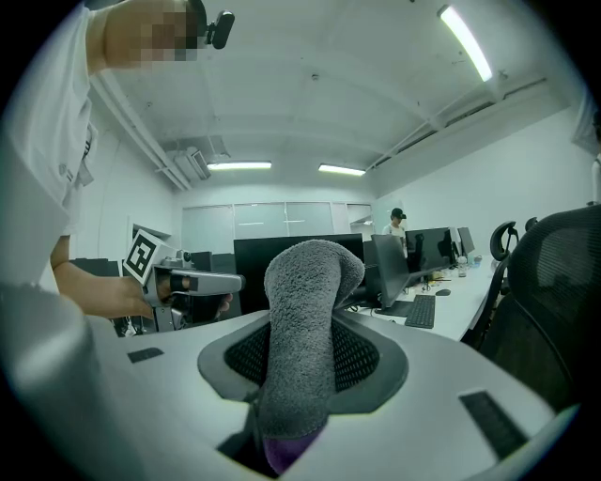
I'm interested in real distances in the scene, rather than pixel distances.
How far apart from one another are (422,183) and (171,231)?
577.8cm

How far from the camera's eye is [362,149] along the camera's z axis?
3162 mm

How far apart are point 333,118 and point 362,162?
1.934 metres

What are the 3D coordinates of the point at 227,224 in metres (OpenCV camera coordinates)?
(-1.632, -0.354, 2.881)

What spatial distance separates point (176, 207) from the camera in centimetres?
256.0

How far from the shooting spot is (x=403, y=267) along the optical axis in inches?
31.79

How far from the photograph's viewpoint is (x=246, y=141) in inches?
100.19

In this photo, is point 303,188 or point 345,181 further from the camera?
point 345,181

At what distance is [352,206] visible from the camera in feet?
12.479

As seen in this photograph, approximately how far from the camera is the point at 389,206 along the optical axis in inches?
140.82

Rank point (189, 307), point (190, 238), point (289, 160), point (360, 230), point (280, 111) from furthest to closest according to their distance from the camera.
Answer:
point (360, 230) → point (289, 160) → point (190, 238) → point (280, 111) → point (189, 307)

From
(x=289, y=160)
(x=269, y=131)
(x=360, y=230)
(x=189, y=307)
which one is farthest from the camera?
(x=360, y=230)

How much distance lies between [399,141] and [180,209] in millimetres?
5418

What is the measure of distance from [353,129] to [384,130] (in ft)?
2.372

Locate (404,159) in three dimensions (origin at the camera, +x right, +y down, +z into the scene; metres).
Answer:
(2.648, -2.113, 2.941)

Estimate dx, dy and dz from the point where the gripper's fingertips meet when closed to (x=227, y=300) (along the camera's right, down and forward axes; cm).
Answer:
(-12.2, 5.1, 11.2)

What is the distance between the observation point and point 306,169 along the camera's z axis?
3487mm

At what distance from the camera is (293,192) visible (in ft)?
10.981

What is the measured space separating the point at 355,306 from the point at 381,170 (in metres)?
4.362

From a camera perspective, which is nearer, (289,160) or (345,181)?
(289,160)

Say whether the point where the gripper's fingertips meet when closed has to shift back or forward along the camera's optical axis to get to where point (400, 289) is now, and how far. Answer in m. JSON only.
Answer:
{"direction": "forward", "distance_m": 0.555}

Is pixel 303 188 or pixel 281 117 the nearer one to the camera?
pixel 281 117

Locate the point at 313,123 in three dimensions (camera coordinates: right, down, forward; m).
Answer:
(0.210, -2.312, 2.346)

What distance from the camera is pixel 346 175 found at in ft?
12.546

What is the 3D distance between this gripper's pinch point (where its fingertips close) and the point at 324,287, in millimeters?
40

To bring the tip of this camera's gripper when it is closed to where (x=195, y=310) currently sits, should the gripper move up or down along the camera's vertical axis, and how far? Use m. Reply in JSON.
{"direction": "down", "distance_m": 0.059}

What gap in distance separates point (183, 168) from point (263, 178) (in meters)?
1.788
